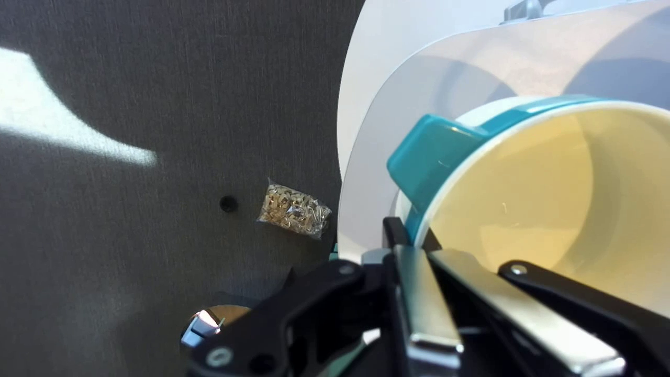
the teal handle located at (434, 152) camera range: 14.1 cm
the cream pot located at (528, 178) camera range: 18.1 cm
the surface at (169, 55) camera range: 142.6 cm
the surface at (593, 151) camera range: 17.3 cm
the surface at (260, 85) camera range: 141.7 cm
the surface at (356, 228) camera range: 26.3 cm
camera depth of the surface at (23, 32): 146.9 cm
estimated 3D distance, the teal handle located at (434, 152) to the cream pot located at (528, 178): 6.8 cm
